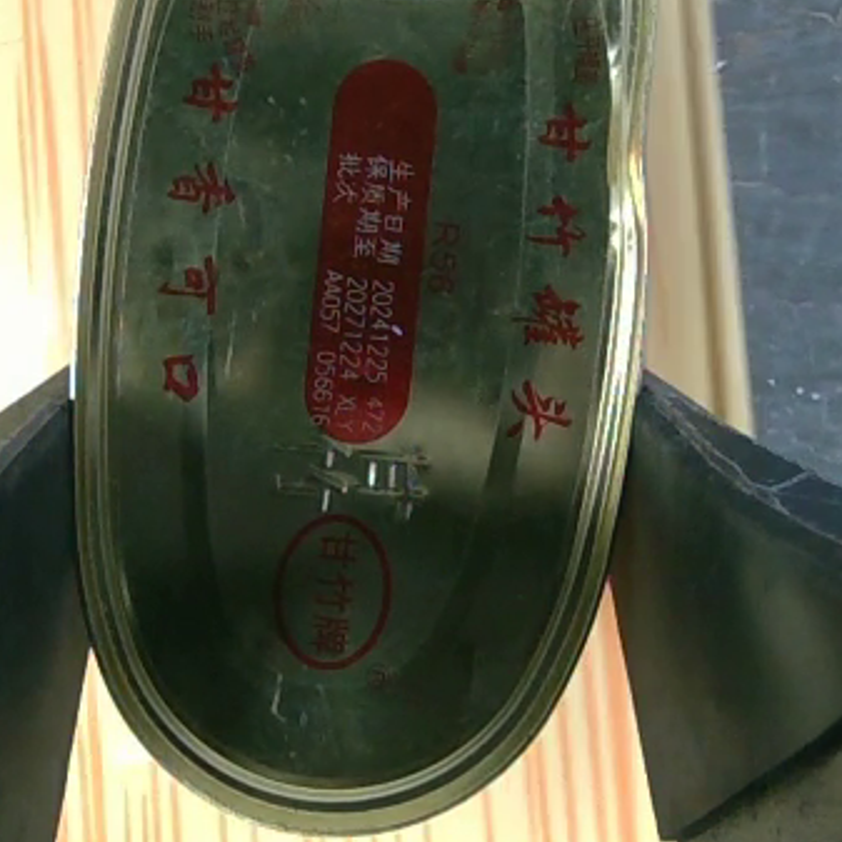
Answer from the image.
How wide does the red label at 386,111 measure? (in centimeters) 1.3 cm
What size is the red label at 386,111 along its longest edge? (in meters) 0.048 m
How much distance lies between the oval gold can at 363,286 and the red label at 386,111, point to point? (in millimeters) 22 mm
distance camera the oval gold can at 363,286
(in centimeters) 12.1 cm
